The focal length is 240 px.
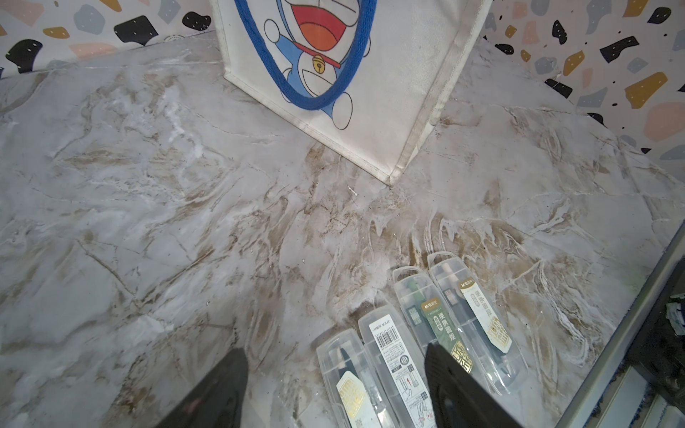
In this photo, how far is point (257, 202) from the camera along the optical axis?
29.5cm

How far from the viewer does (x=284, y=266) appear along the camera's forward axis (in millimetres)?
264

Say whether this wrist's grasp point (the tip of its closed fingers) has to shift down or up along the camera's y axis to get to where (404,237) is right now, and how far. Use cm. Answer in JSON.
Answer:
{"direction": "up", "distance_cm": 3.3}

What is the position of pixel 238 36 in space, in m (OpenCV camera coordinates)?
(-0.126, -0.220, 0.304)

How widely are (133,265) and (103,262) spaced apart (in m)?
0.03

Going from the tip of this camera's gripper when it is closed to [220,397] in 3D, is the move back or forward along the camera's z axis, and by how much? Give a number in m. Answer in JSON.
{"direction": "back", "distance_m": 0.024}

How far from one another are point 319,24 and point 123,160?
0.916 ft

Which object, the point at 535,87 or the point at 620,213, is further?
the point at 535,87

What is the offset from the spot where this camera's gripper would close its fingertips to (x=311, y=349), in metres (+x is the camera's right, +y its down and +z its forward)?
(-0.026, 0.065, 0.138)

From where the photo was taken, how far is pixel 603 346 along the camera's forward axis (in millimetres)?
265

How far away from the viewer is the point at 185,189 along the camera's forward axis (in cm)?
29.2

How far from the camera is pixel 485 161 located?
0.37 metres

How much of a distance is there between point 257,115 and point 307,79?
108 millimetres

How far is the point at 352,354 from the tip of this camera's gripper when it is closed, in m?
0.15

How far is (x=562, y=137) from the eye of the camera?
0.41 m

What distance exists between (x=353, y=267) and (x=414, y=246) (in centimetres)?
8.1

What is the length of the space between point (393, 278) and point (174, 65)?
45.2 cm

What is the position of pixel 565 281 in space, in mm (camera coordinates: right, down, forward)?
(278, 67, 295)

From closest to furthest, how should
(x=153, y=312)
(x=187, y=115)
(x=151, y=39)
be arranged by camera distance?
(x=153, y=312) < (x=187, y=115) < (x=151, y=39)

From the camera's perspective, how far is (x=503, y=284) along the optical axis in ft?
0.94

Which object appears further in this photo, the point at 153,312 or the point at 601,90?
the point at 601,90

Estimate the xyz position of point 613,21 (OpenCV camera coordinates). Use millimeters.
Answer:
(475, -327, 418)

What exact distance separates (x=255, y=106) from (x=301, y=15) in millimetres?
154

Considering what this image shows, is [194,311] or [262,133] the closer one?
[194,311]

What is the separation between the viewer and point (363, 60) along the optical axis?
238 millimetres

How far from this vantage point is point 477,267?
0.29m

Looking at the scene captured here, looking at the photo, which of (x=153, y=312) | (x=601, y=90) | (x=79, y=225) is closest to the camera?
(x=153, y=312)
